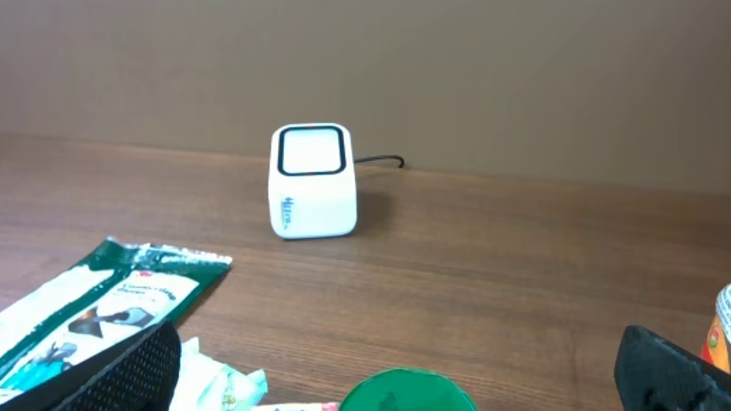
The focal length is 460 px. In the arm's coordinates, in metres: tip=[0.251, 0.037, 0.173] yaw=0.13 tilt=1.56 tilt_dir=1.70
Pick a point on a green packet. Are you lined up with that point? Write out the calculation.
Green packet: pixel (133, 285)
Spot straight below the gripper: below the picture
Gap right in the picture ≈ -0.220 m
Gap up in the picture ≈ 0.235 m
Picture right, in the arm's axes = (cos(yaw), sin(yaw)) = (cos(0.13), sin(0.13)) = (0.992, 0.130)
Picture up, in the arm's axes = (-sin(yaw), cos(yaw)) = (-0.130, 0.992)
Move = gap right × picture right + gap up × picture up = -0.220 × (0.992, 0.130) + 0.235 × (-0.130, 0.992) = (-0.249, 0.205) m
Goal = tip + move = (0.251, 0.037) + (-0.249, 0.205) = (0.002, 0.242) m
Distance to move = √((-0.249)² + 0.205²) = 0.323 m
Lined up (within 0.02 m)? 0.323 ≥ 0.02, so no
